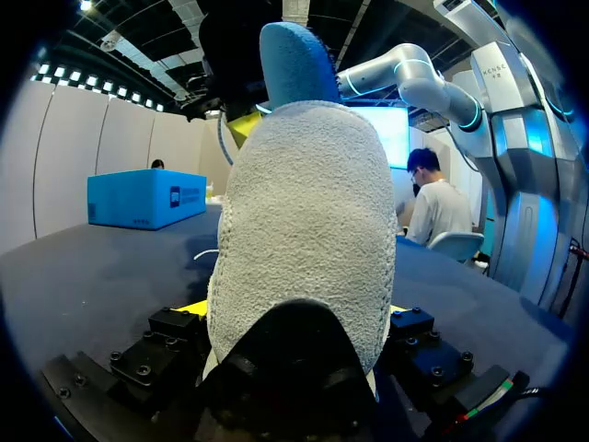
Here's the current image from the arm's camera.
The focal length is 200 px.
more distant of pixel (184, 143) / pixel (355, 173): pixel (184, 143)
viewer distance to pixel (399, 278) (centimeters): 22.8
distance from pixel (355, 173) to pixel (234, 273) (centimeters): 5.3
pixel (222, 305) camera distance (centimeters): 5.9
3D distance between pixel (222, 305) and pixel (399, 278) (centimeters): 24.2
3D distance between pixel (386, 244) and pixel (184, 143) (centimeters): 283.0
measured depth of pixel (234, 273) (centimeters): 6.0
